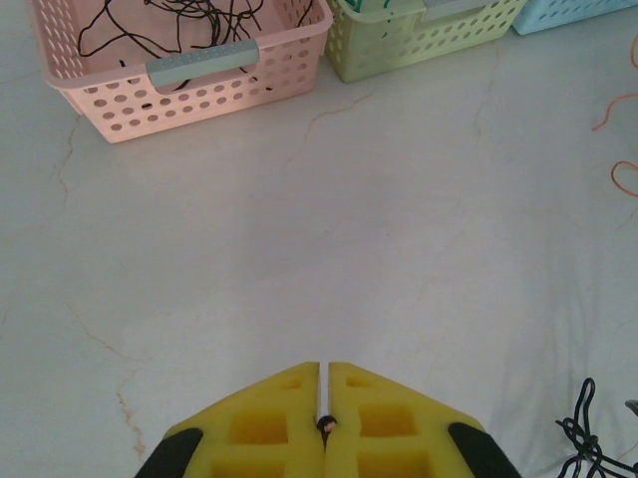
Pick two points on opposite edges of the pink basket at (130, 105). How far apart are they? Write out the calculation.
Actual size ≈ 20.2 cm
Edge pixels: (44, 71), (315, 71)
Apparent size = 315 - 44 = 271 px
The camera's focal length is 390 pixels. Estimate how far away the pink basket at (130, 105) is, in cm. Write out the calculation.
Depth = focal length · actual size / apparent size = 390 · 20.2 / 271 = 29.1 cm
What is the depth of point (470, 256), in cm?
32.5
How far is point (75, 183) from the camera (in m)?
0.323
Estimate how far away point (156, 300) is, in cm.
29.4
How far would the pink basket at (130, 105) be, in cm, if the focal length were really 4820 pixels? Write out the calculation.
Depth = focal length · actual size / apparent size = 4820 · 20.2 / 271 = 359.3 cm
